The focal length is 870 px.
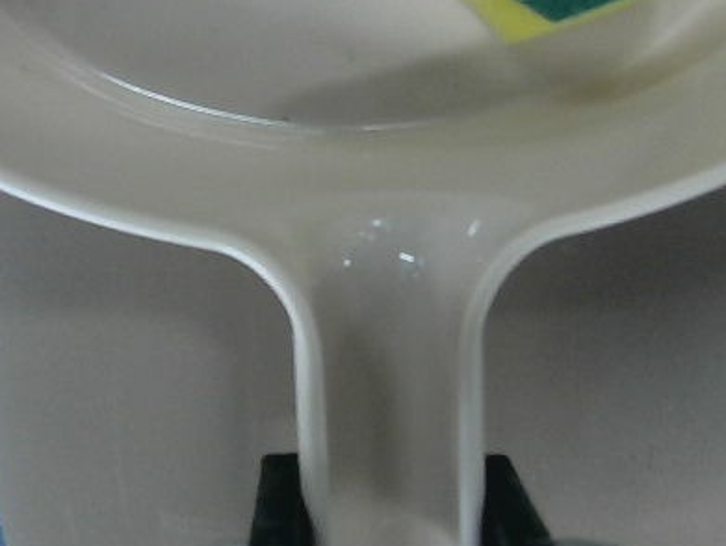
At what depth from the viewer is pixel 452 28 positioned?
0.630 feet

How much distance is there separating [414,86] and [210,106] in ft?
0.15

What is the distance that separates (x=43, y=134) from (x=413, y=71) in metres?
0.08

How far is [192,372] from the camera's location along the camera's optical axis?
0.22 m

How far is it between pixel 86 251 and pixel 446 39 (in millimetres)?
97

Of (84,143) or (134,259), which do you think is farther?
(134,259)

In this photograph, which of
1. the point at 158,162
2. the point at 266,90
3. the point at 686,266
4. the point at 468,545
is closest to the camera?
the point at 468,545

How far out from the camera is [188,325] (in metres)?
0.21

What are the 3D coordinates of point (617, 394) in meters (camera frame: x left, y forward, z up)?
(-0.065, 0.224, -0.031)

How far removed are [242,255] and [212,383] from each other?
85mm

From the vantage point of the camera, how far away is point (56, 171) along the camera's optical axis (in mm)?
144

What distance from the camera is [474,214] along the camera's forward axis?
15.0cm

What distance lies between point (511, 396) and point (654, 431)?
0.04 meters

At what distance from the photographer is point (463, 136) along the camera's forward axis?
193 millimetres

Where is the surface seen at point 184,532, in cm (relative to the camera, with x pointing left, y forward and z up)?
(4.8, 22.9, -6.9)

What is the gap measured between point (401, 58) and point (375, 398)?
8.0 cm

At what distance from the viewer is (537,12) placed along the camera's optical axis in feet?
0.53

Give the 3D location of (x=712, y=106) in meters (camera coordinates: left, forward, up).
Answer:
(-0.063, 0.160, 0.030)

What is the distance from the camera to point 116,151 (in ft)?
0.56

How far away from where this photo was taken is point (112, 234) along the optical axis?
0.20 m

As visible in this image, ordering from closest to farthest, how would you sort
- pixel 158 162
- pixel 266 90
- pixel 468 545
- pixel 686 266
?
1. pixel 468 545
2. pixel 158 162
3. pixel 266 90
4. pixel 686 266

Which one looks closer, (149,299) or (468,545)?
(468,545)

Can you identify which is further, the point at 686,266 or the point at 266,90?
the point at 686,266
